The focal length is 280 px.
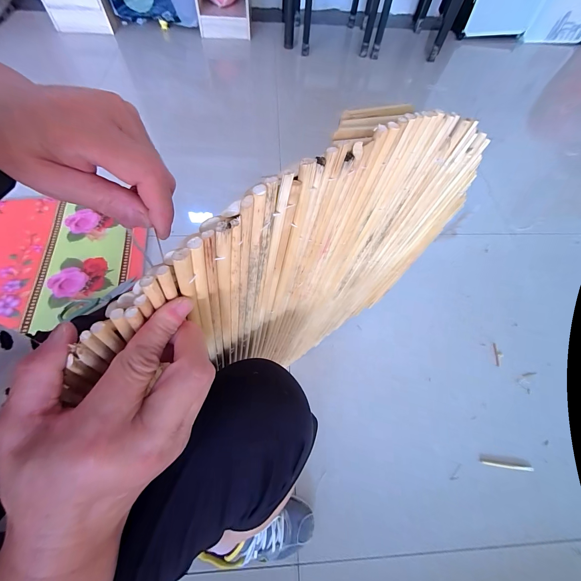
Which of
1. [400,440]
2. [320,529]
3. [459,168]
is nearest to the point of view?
[459,168]

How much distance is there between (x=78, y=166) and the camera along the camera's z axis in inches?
6.20

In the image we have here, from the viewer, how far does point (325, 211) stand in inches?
7.55

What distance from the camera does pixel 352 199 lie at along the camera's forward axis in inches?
7.87

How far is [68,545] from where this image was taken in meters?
0.14

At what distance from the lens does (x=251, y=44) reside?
1566 mm

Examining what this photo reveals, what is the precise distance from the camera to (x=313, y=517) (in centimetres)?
54.0

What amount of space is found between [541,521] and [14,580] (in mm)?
850

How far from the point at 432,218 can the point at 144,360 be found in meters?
0.37

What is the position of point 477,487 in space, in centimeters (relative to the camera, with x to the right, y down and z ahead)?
(40.0, 42.1, 58.9)

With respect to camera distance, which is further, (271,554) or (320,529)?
(320,529)

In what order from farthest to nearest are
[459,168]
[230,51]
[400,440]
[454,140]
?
[230,51], [400,440], [459,168], [454,140]

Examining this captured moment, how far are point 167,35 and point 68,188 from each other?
6.794ft

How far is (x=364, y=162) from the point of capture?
0.568ft

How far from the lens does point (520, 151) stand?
204.3 cm

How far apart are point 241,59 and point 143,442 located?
2.06m

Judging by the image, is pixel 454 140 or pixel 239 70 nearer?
pixel 454 140

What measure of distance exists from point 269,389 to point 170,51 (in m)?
2.15

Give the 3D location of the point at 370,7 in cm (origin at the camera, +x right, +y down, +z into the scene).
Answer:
(45.1, -159.5, 155.8)

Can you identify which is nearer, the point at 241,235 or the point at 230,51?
the point at 241,235

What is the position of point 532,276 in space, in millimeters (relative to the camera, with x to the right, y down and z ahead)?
(758, -45, 865)

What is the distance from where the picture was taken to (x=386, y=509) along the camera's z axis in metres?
0.56

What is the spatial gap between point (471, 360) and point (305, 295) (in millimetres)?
648
